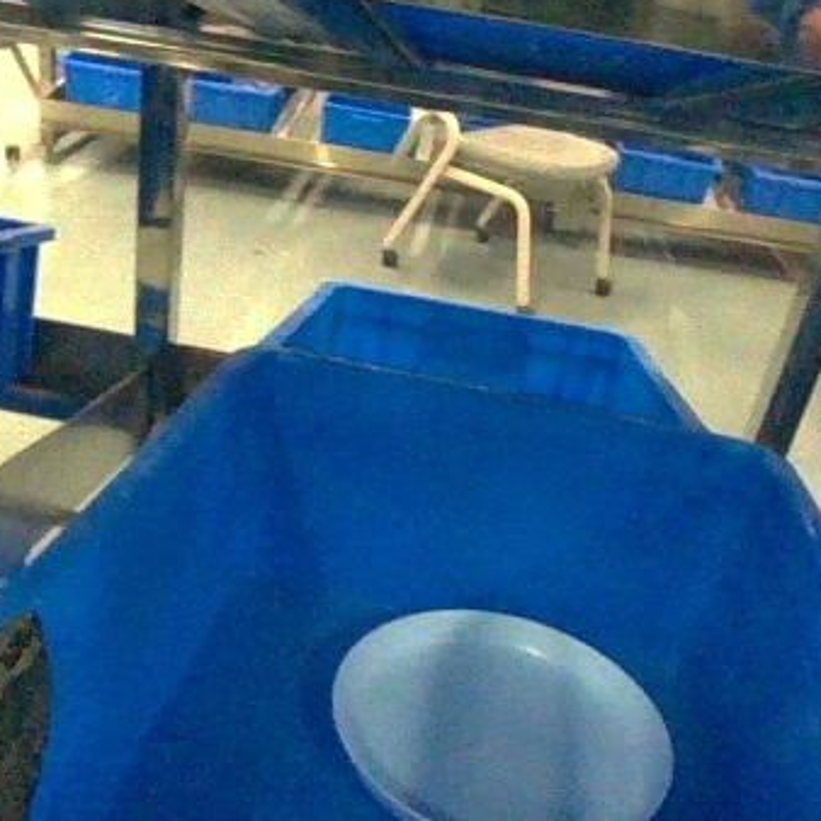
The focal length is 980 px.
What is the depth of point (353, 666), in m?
0.558
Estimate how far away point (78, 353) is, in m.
1.099
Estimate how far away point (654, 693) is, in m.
0.602
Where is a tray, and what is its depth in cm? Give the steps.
Pixel: (504, 737)
Opposite edges: (330, 695), (672, 780)
Span in the image = √((672 - 330)² + (780 - 695)²) = 352 px
Real span ≈ 18.6 cm
Distance = focal length · real span / span in the image = 980 · 18.6 / 352 = 51.8 cm
